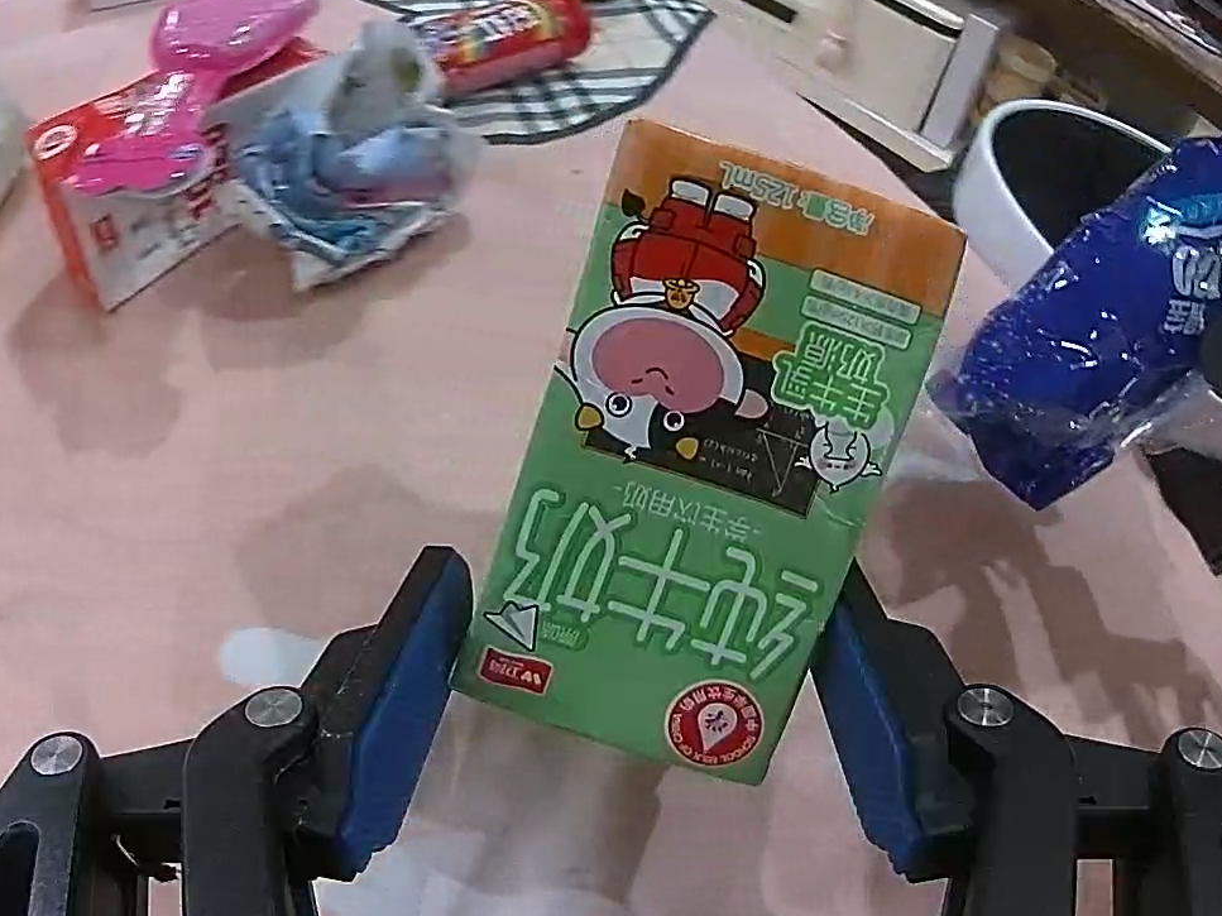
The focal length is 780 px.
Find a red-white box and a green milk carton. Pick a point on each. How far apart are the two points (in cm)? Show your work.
Red-white box: pixel (140, 235), depth ≈ 17.5 cm
Green milk carton: pixel (729, 442), depth ≈ 9.5 cm
Offset in the image plane ≈ 14.7 cm
Depth offset = 17.5 - 9.5 = 8.0 cm
Straight-line distance = √(offset in the image plane² + depth offset²) = √(14.7² + 8.0²) = 16.7 cm
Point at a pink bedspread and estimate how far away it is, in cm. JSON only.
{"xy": [32, 442], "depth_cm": 14.6}
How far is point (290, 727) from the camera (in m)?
0.071
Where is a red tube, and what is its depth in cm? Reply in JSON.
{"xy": [513, 32], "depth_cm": 25.8}
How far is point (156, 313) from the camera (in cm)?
17.8
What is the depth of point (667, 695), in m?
0.097
